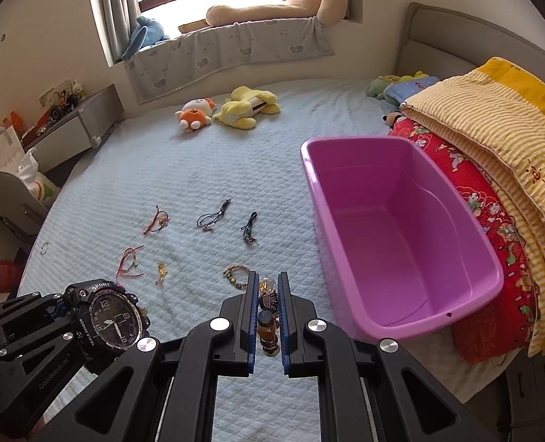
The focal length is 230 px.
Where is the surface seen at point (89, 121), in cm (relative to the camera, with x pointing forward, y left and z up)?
(75.4, 84.5, 47.6)

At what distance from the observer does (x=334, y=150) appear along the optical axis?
42.1cm

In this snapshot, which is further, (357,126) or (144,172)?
(357,126)

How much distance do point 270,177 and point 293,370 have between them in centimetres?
59.0

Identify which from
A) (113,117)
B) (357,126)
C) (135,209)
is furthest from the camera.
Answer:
(113,117)

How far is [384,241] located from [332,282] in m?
0.201

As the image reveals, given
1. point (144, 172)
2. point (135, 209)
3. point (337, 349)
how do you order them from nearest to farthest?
point (337, 349)
point (135, 209)
point (144, 172)

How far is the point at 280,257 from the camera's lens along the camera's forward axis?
0.467 metres

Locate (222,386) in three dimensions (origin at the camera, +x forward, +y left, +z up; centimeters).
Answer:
(30.8, 8.2, -27.4)

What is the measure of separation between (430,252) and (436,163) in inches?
7.15

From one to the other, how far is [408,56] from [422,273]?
1.346 meters

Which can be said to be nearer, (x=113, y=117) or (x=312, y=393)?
(x=312, y=393)

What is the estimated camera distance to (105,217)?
0.590 metres

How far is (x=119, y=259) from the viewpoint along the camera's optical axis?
19.20 inches

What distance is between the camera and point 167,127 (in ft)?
3.045

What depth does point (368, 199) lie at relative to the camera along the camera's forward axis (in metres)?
0.515

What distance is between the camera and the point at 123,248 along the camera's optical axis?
0.510m

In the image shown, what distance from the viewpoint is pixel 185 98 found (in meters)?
1.138

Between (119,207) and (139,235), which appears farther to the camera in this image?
(119,207)

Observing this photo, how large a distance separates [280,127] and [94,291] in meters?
0.823

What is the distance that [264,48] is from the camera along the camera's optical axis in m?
1.009

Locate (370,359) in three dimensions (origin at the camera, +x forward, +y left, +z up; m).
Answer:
(0.062, -0.033, -0.046)

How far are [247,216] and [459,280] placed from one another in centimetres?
46.8
